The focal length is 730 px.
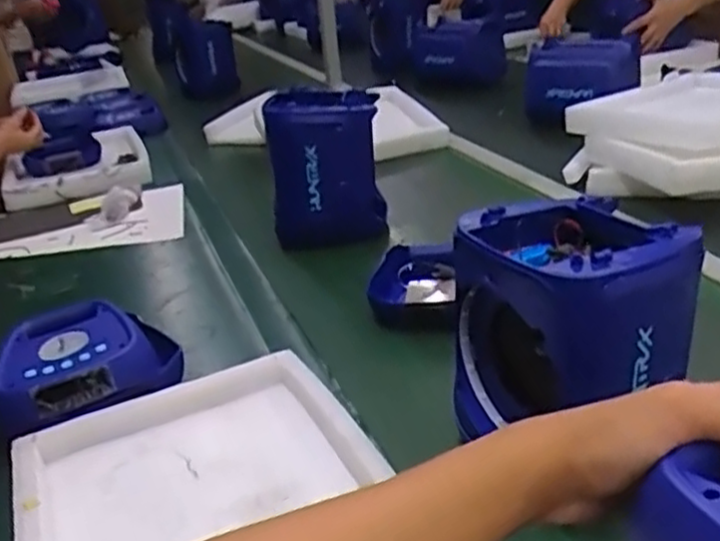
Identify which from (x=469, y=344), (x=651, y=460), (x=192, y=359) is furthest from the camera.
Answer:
(x=192, y=359)

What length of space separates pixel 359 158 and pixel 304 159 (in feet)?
0.347

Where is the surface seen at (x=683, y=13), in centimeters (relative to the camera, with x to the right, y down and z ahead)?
(90.0, -71.4, 204.0)

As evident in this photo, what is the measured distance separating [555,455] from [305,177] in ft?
2.570

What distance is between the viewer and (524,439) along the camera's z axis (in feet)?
1.186

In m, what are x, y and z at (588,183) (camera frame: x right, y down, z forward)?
(0.404, -0.154, 1.296)

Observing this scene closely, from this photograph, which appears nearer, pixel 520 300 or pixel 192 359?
pixel 520 300

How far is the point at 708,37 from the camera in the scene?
213.5cm

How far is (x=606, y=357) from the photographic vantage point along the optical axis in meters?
0.546

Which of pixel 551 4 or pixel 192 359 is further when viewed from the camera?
pixel 551 4

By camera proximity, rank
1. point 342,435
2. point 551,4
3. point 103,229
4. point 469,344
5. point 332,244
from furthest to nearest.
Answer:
point 551,4
point 103,229
point 332,244
point 469,344
point 342,435

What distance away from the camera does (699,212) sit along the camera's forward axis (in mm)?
1148

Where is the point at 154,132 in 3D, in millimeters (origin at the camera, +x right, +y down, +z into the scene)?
(-548, -367, 1951)

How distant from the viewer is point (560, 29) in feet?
8.472

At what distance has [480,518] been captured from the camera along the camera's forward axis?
1.142ft

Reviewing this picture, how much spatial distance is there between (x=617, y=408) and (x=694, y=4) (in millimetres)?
2038

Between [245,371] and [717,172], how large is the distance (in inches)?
29.49

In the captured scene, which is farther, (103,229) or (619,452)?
(103,229)

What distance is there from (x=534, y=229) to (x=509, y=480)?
33.3 centimetres

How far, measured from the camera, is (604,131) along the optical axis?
52.56 inches

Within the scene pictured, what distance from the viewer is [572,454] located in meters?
0.354

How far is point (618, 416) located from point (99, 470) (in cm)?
51.2

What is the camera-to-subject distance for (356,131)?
111.3cm
